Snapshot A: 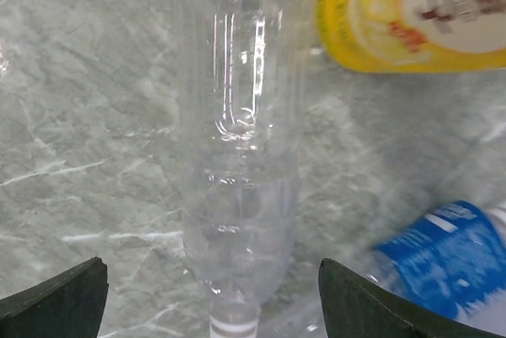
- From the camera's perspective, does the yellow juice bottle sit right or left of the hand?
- Right
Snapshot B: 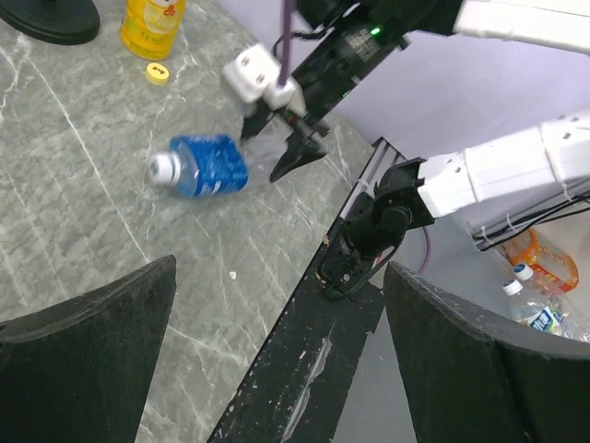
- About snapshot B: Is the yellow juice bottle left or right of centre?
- Left
